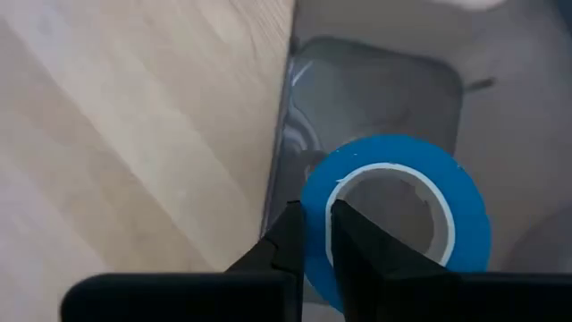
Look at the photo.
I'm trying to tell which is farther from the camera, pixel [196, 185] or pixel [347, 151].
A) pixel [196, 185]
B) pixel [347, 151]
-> A
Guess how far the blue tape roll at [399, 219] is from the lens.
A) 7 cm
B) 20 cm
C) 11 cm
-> B
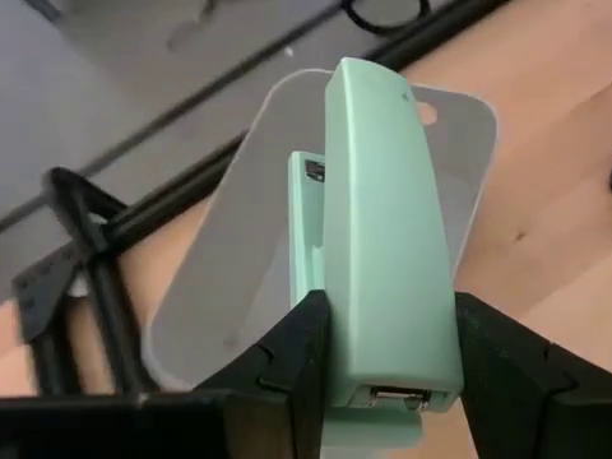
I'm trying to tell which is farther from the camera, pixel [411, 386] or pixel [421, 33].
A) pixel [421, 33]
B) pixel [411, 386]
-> A
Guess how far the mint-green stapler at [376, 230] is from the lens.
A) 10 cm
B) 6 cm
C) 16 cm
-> A
